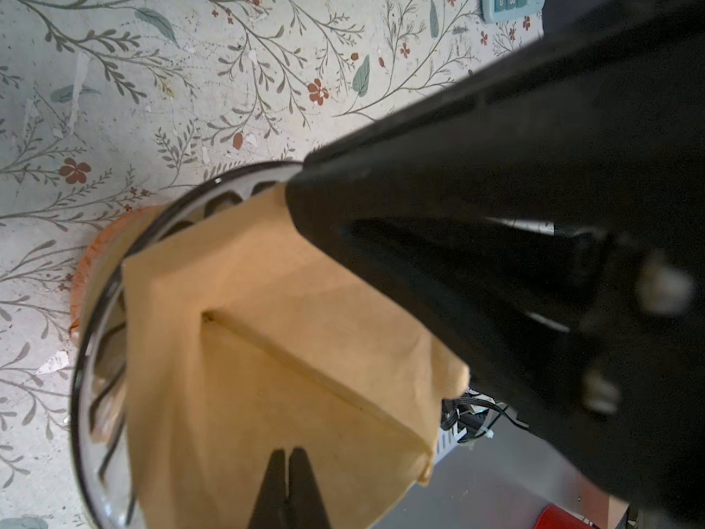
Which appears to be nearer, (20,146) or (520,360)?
(520,360)

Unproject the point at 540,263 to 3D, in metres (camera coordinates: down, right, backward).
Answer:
(0.000, 0.039, -0.087)

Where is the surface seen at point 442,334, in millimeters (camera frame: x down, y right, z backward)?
(13, 18, -80)

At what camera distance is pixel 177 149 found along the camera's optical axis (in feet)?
0.704

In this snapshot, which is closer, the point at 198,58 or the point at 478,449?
the point at 198,58

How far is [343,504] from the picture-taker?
12.0 cm

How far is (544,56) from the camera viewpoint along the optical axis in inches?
2.31

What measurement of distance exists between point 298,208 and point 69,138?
0.175m

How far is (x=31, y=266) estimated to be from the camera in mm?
168

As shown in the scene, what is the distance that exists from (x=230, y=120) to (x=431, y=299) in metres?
0.211

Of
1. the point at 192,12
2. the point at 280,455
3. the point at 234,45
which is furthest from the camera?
the point at 234,45

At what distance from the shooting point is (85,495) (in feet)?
0.224

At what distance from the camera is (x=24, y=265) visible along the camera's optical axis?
0.166 metres

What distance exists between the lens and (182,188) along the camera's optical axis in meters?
0.219

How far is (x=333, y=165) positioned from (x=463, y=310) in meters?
0.037

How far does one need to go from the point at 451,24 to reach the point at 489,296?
15.20 inches

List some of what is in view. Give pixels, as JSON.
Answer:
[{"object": "clear glass dripper", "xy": [86, 386]}, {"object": "brown paper coffee filter", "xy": [272, 342]}]

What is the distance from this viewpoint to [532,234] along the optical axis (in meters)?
0.090
